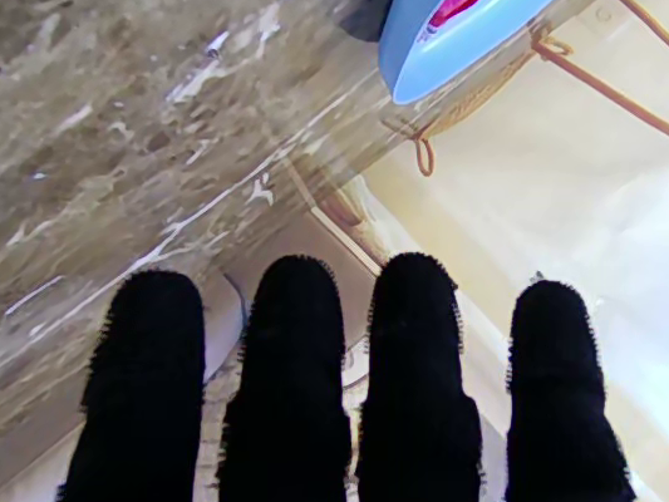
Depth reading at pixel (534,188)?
57.0 cm
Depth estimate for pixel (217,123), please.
26.0 cm
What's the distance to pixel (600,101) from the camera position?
59.4 cm
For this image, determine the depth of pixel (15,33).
14.8 cm
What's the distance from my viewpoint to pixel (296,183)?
43.8 cm
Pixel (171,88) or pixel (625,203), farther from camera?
Pixel (625,203)
